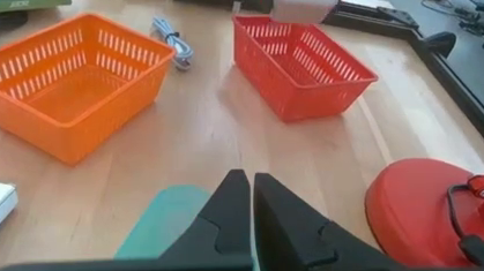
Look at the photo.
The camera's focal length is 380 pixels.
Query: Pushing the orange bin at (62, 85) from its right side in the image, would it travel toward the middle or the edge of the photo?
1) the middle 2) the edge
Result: 2
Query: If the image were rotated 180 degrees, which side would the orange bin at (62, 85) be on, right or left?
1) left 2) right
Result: 2
